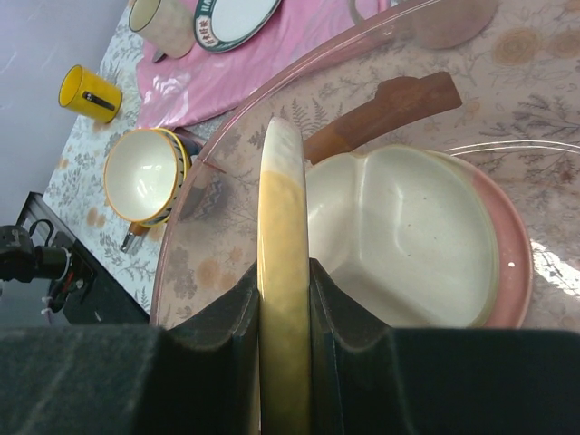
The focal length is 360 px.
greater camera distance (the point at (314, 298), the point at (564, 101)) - the point at (564, 101)
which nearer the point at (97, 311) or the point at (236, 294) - the point at (236, 294)
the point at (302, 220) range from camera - 11 centimeters
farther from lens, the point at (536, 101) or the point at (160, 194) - the point at (160, 194)
